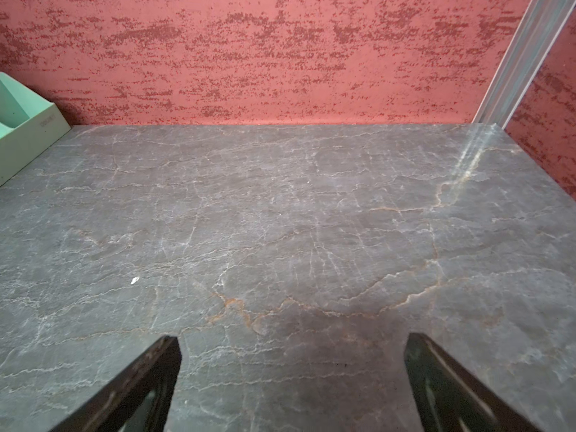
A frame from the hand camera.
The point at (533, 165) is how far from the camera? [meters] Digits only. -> 0.309
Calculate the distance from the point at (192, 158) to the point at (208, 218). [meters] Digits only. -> 0.124
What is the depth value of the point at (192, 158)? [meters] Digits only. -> 0.351
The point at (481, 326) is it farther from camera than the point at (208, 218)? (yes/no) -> No
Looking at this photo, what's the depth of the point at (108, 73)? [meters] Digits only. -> 0.398
